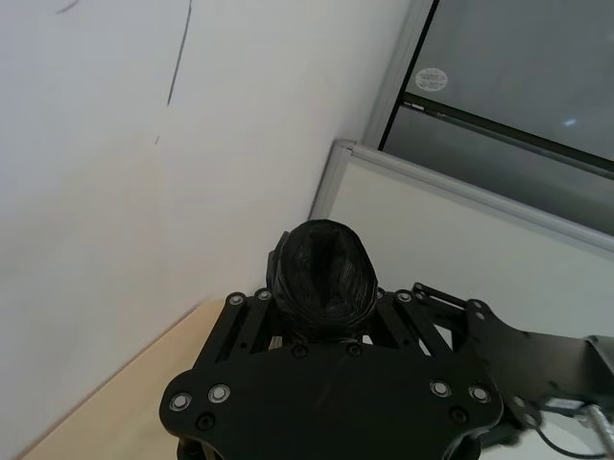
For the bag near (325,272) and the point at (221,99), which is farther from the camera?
the point at (221,99)
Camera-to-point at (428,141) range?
about 1062 mm
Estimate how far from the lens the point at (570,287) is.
about 724 mm
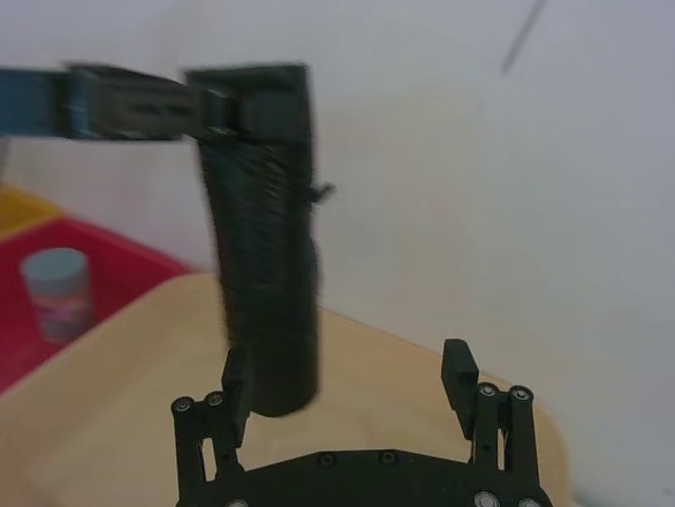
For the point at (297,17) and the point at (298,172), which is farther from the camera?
the point at (297,17)
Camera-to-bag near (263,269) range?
about 186 mm
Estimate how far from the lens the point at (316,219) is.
about 386 mm
